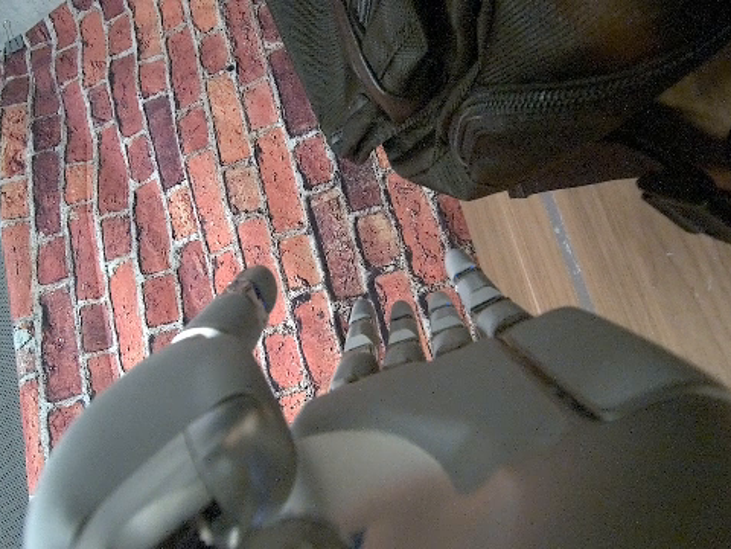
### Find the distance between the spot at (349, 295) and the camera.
about 55.0cm

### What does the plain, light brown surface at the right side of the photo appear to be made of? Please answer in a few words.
Wood or wood-effect material

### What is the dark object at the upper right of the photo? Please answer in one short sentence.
It is a black backpack.

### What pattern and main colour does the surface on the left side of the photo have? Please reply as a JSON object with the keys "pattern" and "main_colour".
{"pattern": "brick", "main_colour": "red"}

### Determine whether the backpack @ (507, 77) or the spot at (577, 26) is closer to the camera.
the spot at (577, 26)

